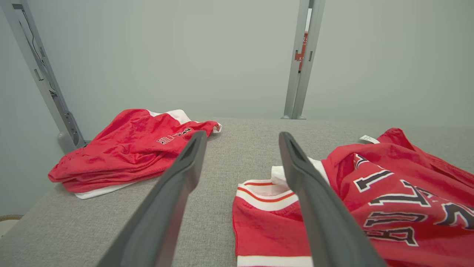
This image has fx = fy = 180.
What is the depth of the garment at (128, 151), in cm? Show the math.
Real size: about 23.7 cm
Endpoints: (73, 192), (183, 112)
Size in pixels = sqrt((183 - 73)^2 + (192 - 112)^2) = 136 px
Depth = focal length * real size / size in pixels = 180 * 23.7 / 136 = 31.4 cm
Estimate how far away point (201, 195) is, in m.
0.243
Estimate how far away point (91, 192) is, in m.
0.244
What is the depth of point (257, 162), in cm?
29.9
